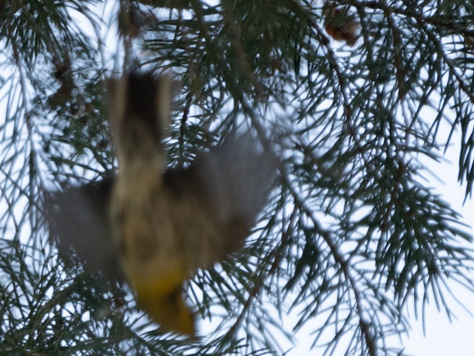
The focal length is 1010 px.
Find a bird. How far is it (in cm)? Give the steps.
Location: (161, 204)
Edges: (141, 309), (172, 79)
Size in pixels = √((172 − 141)² + (309 − 79)²) = 232 px
Physical size ≈ 11.2 cm
Depth = focal length × physical size ÷ size in pixels = 1010 × 11.2 ÷ 232 = 48.8 cm
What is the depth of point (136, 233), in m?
0.47
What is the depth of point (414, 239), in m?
0.52
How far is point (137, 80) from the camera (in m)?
0.48
